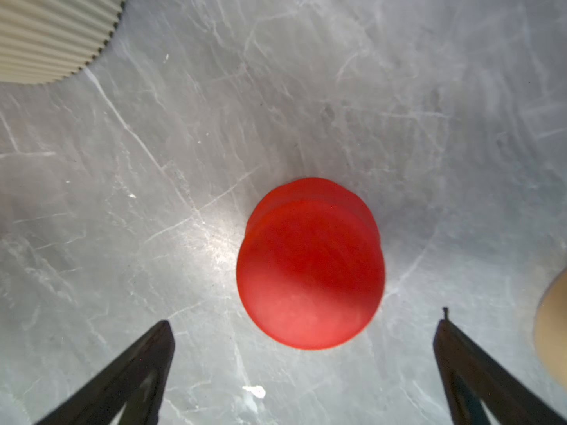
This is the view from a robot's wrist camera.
**Question:** Are you pointing at the red lid at pixel 309,264 closely enough that the miss is under 2.6 cm?
**Answer:** yes

**Question:** Please estimate how far the red lid at pixel 309,264 lies ahead of the gripper tips along its pointing axis. Use cm.
**Answer:** 2.1 cm

